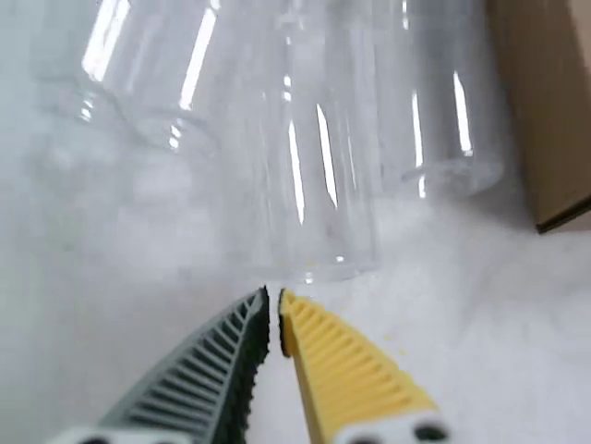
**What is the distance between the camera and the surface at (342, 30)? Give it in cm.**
Approximately 19 centimeters.

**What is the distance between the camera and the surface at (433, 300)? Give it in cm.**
Approximately 16 centimeters.

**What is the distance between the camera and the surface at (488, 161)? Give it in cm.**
Approximately 17 centimeters.

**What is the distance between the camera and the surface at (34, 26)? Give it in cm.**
Approximately 22 centimeters.

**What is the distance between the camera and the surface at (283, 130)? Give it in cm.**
Approximately 19 centimeters.

